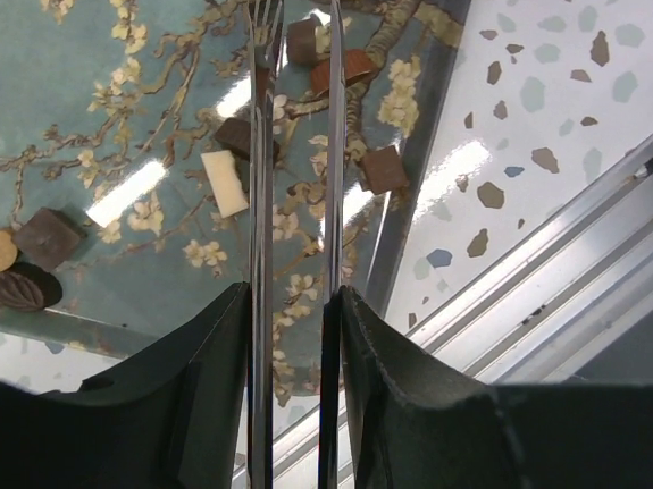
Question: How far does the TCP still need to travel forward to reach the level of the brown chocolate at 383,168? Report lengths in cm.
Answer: 10.3cm

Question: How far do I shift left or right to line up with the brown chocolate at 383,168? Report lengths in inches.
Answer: Right by 1.8in

